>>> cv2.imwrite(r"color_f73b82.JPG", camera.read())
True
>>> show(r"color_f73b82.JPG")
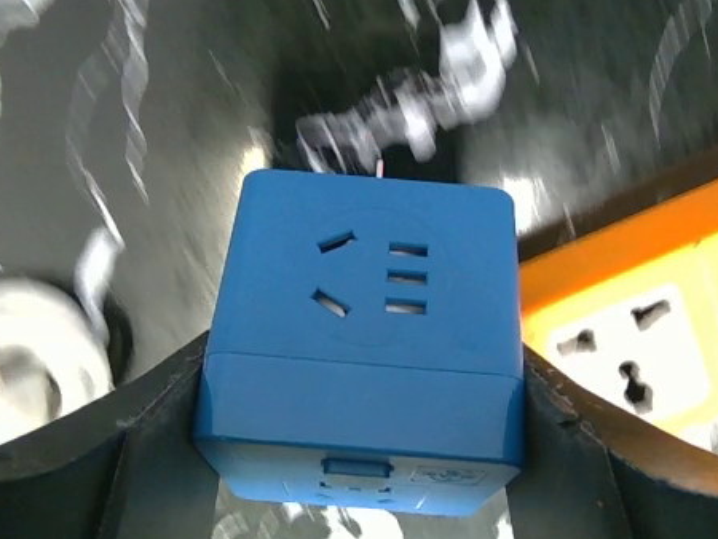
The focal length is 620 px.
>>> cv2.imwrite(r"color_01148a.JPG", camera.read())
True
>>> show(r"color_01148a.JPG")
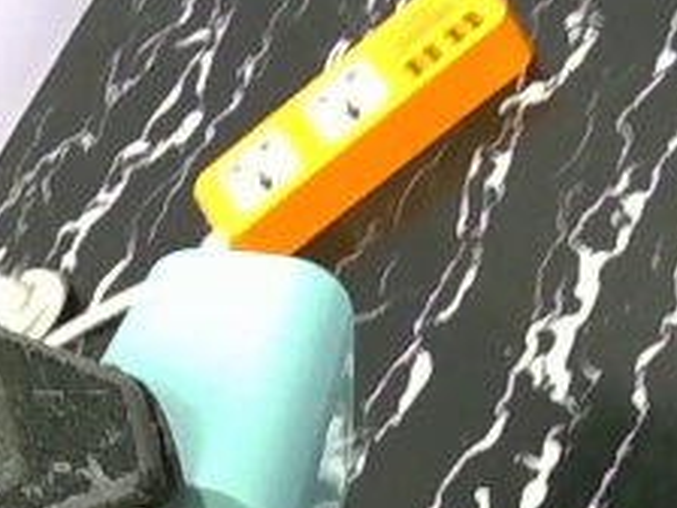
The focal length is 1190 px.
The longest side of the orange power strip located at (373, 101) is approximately 161 mm.
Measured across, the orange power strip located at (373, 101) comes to 58 mm.
